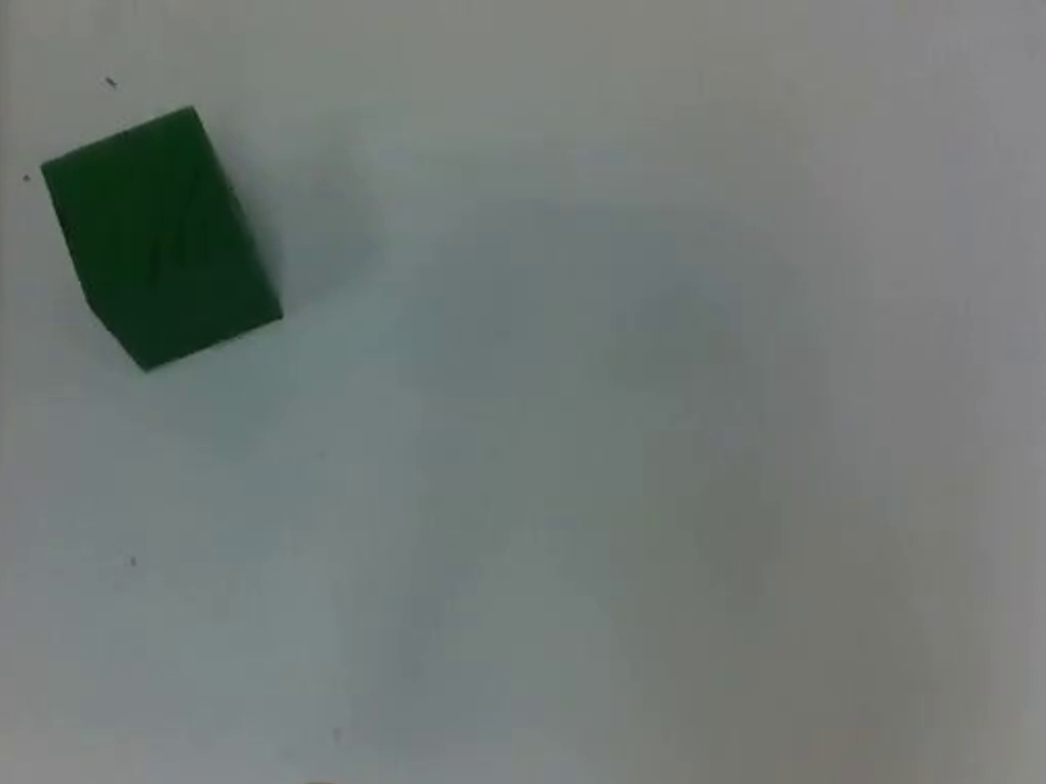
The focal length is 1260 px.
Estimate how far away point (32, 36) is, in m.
0.44
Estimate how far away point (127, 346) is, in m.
0.39
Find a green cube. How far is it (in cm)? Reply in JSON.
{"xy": [174, 280], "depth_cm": 36.2}
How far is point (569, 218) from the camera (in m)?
0.40
